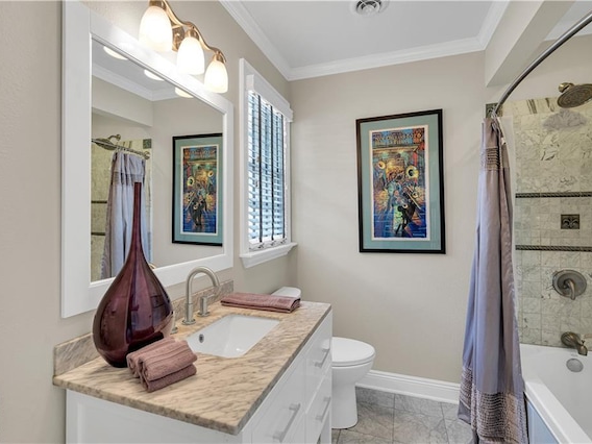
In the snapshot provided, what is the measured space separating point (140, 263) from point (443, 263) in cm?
205

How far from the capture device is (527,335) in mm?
2136

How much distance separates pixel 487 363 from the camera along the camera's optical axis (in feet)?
5.18

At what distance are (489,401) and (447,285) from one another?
2.72 ft

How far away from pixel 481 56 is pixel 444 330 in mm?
1977

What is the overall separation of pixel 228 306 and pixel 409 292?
56.9 inches

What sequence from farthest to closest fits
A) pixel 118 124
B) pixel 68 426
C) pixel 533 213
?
pixel 533 213, pixel 118 124, pixel 68 426

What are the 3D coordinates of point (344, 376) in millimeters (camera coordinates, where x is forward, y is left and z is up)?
(1842, -287, -915)

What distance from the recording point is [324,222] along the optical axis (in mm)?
2570

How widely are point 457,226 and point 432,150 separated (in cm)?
58

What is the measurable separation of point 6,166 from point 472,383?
2.21 meters

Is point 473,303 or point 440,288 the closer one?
point 473,303

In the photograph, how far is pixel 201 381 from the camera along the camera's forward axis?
0.84 metres

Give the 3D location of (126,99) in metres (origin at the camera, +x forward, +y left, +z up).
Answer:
(1.16, 0.63, 0.46)

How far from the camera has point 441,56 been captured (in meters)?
2.28

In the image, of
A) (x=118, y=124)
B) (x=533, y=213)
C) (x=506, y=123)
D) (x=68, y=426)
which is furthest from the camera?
(x=533, y=213)

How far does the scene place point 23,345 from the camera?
815mm

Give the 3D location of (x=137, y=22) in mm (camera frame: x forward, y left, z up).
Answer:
(1182, 603, 758)

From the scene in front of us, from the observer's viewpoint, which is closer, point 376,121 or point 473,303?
point 473,303

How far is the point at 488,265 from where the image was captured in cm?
163

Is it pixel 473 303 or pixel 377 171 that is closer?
pixel 473 303

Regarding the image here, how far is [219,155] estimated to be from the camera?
5.48 ft

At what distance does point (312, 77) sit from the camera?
2600mm
